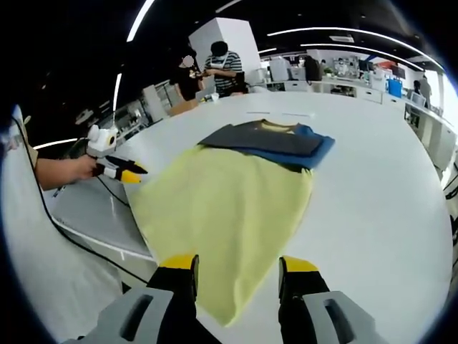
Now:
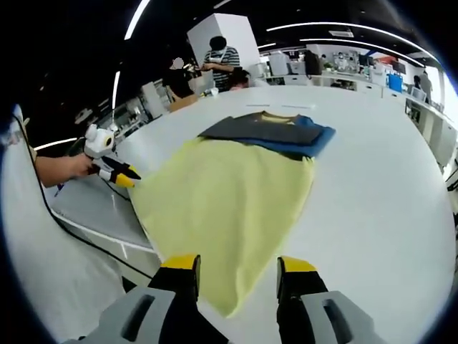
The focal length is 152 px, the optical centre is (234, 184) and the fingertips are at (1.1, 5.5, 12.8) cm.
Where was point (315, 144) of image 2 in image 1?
[315, 155]
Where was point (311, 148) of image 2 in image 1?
[310, 159]
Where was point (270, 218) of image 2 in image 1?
[269, 230]
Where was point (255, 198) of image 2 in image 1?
[254, 209]
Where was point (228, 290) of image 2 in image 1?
[226, 300]
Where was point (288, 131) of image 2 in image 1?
[287, 141]
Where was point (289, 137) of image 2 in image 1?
[288, 148]
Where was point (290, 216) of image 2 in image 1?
[289, 227]
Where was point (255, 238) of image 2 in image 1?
[253, 248]
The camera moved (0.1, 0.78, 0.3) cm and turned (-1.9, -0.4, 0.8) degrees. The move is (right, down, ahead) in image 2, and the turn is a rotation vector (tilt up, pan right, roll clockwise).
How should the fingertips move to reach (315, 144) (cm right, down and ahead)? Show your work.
In image 1: (315, 155)
Lens distortion: too large to triangulate
Estimated depth ≈ 23.5 cm
Right of the camera ≈ 14.4 cm
Down from the camera ≈ -7.2 cm
Offset = (right, down, depth) - fingertips = (14.4, -7.2, 23.5) - (1.1, 5.5, 12.8) = (13.3, -12.7, 10.7) cm
Between the fingers? no
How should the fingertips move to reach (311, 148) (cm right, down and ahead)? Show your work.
In image 1: (310, 159)
Lens distortion: too large to triangulate
Estimated depth ≈ 22.9 cm
Right of the camera ≈ 13.1 cm
Down from the camera ≈ -6.1 cm
Offset = (right, down, depth) - fingertips = (13.1, -6.1, 22.9) - (1.1, 5.5, 12.8) = (12.0, -11.6, 10.1) cm
Between the fingers? no
